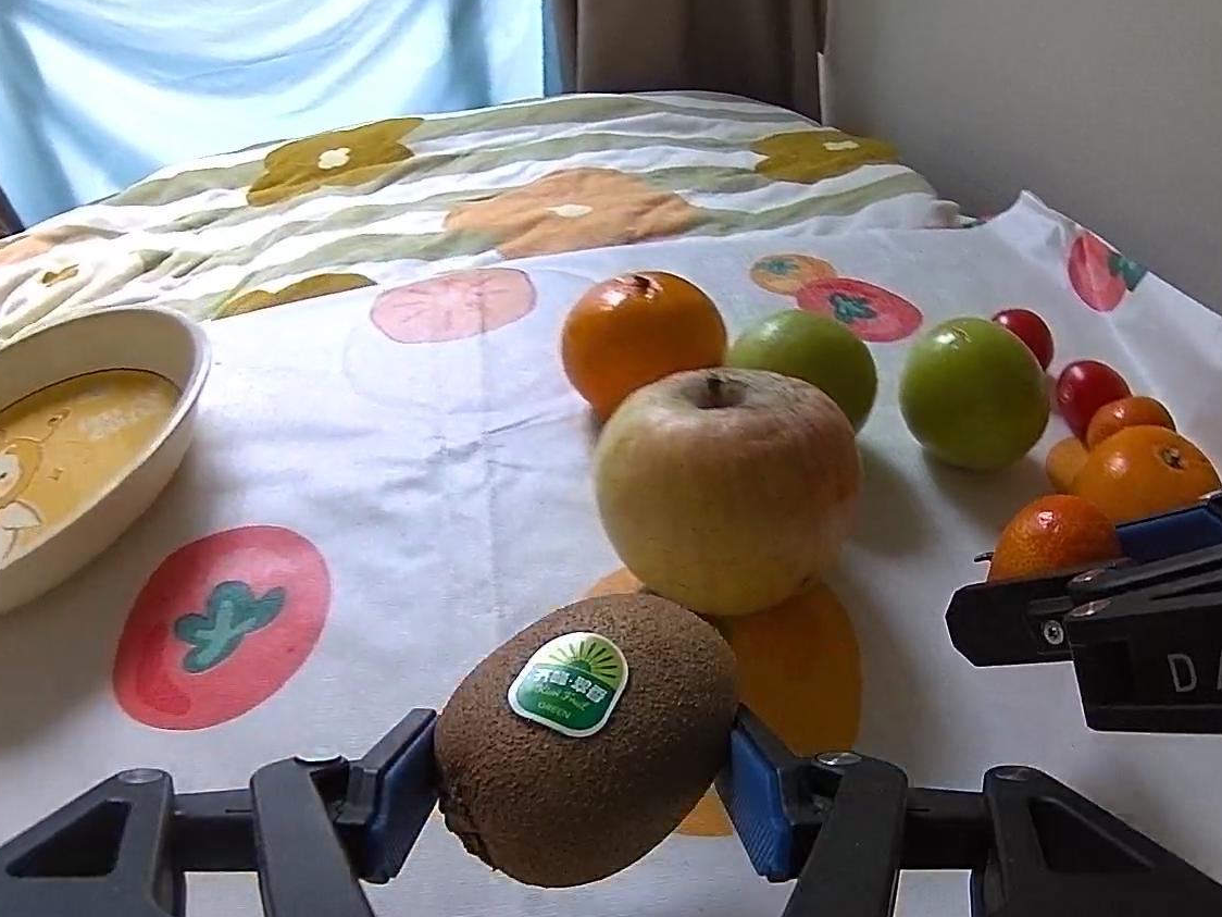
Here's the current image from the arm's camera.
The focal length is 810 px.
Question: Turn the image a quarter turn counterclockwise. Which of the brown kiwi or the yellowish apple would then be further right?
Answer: the brown kiwi

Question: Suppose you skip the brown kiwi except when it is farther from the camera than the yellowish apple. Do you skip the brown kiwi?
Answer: yes

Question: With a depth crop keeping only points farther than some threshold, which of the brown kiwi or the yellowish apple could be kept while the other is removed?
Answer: the yellowish apple

